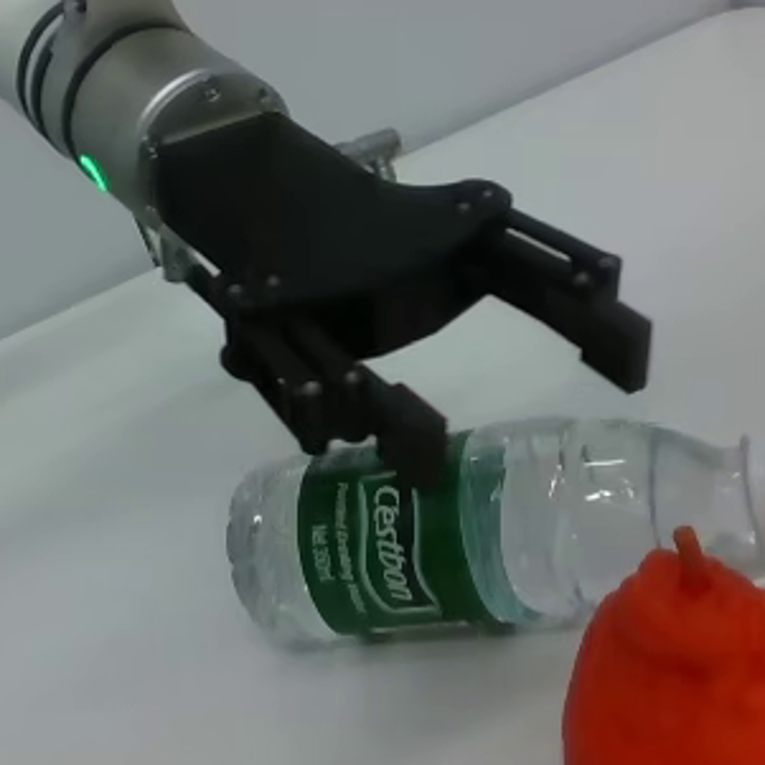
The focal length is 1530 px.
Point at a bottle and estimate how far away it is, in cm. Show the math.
Pixel: (547, 507)
Edges: (518, 423), (540, 623)
Span in the image = √((540 − 518)² + (623 − 423)²) = 201 px
Physical span ≈ 5.8 cm
Depth = focal length × physical span / span in the image = 1530 × 5.8 / 201 = 44.1 cm
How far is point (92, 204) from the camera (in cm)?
90.6
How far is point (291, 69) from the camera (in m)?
0.918
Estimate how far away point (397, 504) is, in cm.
45.4
